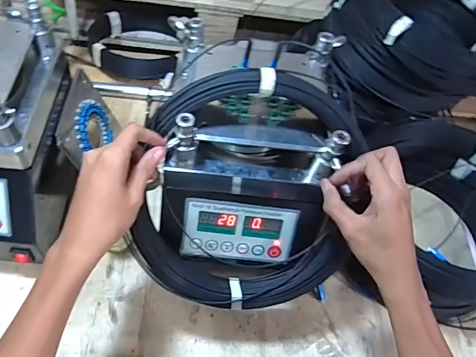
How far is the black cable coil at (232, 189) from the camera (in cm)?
48.6
